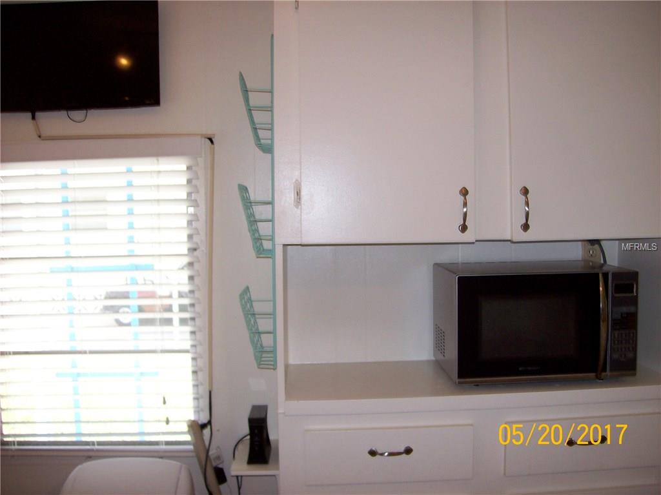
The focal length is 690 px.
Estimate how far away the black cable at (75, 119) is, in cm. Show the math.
Opposite edges: (66, 114), (88, 112)
True size ≈ 6.4 cm
Apparent size = √((88 - 66)² + (114 - 112)²) = 22 px
Depth = focal length · true size / apparent size = 690 · 6.4 / 22 = 200.7 cm
